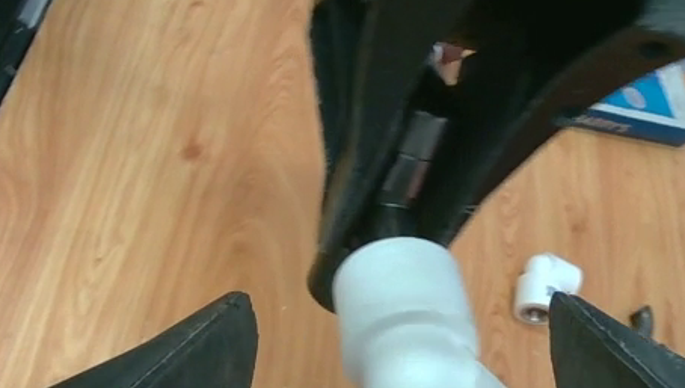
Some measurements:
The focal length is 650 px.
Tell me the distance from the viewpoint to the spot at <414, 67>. Estimated at 16.1 cm.
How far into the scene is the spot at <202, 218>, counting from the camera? I'd estimate 44.2 cm.
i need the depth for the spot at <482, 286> It's about 50.9 cm away.
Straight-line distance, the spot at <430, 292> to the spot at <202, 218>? Around 30.2 cm, point to point.
